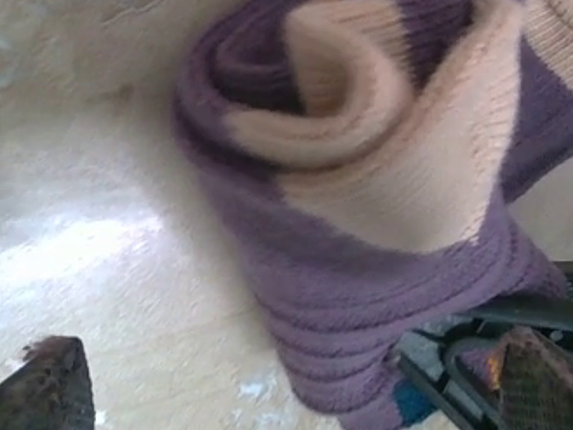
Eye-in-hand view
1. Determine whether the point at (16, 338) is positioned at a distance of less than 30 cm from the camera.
yep
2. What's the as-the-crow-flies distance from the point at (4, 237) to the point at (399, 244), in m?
0.066 m
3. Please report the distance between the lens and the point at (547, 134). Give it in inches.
6.6 in
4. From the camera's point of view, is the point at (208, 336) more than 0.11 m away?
yep
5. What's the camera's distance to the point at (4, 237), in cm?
11.4 cm
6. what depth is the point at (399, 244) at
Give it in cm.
11.3 cm
